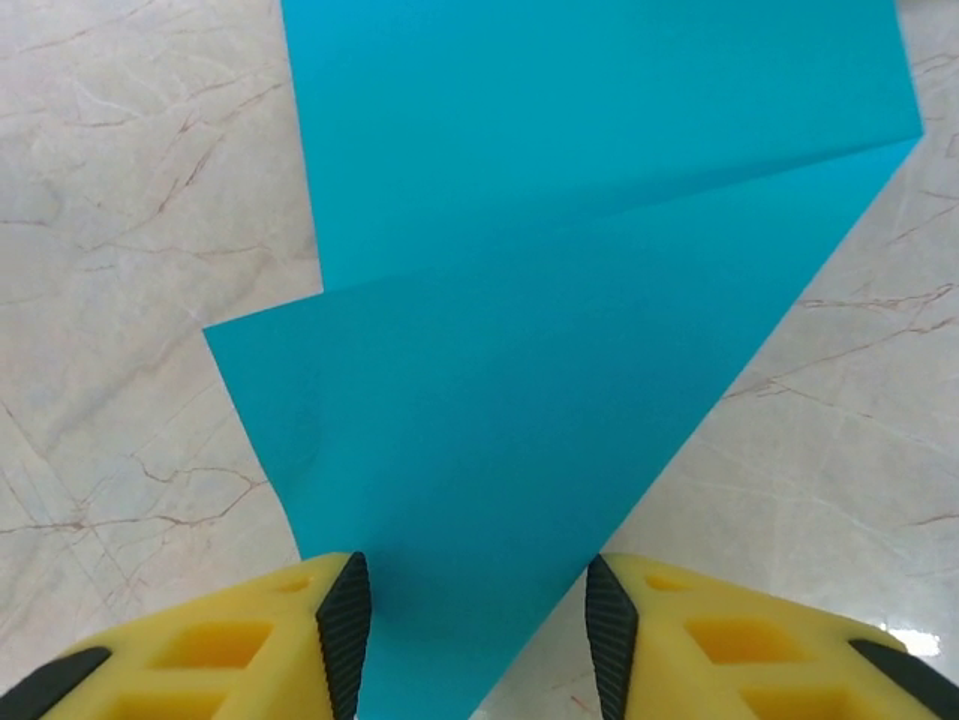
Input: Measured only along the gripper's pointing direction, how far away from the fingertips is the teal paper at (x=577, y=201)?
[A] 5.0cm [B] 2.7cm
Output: [A] 5.0cm
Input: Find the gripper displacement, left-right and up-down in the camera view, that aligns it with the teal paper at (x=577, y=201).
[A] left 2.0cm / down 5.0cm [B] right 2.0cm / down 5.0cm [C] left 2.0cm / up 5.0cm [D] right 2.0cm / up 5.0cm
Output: [D] right 2.0cm / up 5.0cm
